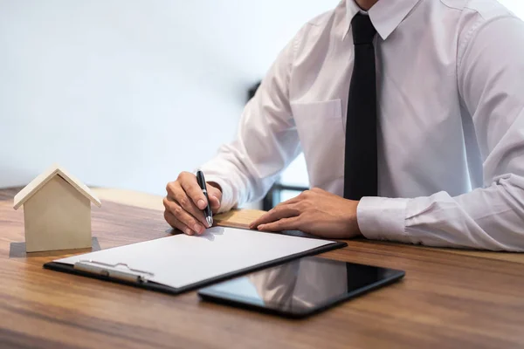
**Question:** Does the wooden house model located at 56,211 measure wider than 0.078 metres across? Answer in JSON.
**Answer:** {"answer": true}

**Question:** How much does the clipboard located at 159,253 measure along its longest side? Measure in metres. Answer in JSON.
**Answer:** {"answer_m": 0.33}

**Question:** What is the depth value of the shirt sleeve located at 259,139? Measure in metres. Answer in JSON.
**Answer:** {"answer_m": 1.66}

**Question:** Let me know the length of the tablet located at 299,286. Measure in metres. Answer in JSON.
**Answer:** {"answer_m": 0.20}

